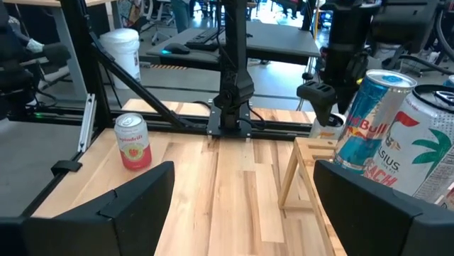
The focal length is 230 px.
the can near (131, 131) offset from gripper (L/R)	20 cm left
sideways alignment to the white canned beverage near (410, 166)	14 cm right
end effector approach distance the white canned beverage near (410, 166)	7 cm
the can near (131, 131) offset from fingertips along pointing direction	35 cm
